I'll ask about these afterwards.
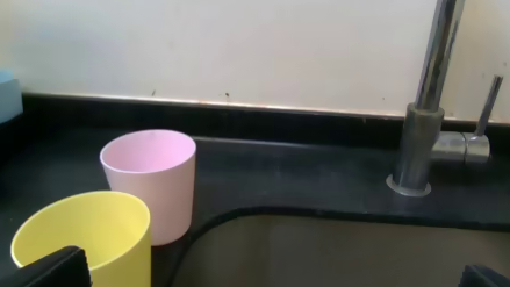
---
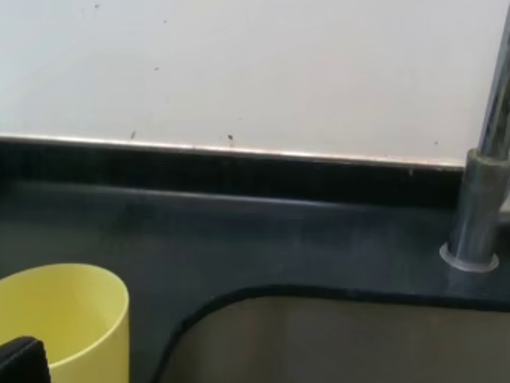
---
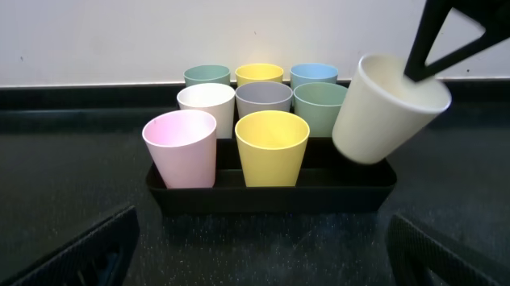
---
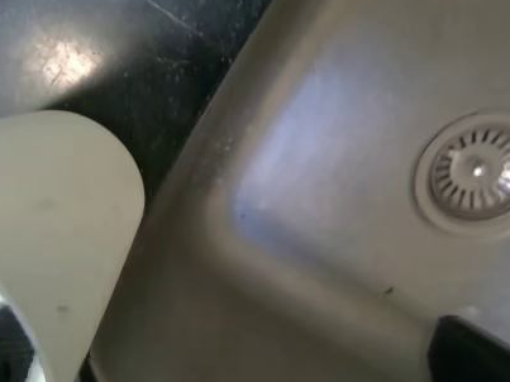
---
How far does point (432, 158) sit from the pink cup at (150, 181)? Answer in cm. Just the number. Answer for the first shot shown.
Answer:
29.9
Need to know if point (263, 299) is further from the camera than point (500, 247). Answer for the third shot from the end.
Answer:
no
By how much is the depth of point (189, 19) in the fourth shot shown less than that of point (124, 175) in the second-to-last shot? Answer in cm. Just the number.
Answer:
20.8
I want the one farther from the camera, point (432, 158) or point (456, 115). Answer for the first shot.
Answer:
point (456, 115)
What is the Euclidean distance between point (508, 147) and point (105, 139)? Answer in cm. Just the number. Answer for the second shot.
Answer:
38.0
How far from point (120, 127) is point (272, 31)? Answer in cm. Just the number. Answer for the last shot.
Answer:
6.2
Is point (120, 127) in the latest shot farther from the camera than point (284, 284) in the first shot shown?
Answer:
no
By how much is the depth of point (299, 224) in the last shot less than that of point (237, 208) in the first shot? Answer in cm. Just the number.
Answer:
22.5
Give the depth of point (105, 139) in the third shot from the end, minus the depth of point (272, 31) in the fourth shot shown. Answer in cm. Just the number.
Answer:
39.4
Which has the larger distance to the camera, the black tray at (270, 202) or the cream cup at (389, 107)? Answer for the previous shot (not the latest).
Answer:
black tray
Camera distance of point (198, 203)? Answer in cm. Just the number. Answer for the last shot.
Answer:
15.7
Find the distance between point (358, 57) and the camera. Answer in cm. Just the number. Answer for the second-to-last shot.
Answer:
46.0
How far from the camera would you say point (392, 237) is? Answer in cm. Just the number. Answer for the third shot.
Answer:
9.6
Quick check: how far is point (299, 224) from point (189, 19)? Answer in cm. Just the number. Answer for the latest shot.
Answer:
8.3
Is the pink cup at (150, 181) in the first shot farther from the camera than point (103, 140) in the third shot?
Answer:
no
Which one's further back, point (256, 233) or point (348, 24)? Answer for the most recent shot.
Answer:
point (256, 233)
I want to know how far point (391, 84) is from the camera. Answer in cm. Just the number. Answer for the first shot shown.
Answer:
47.5
